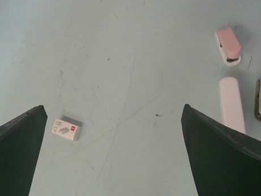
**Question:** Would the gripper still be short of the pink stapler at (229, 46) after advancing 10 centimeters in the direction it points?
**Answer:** Yes.

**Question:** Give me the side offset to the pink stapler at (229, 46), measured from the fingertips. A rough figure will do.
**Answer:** 7 inches right.

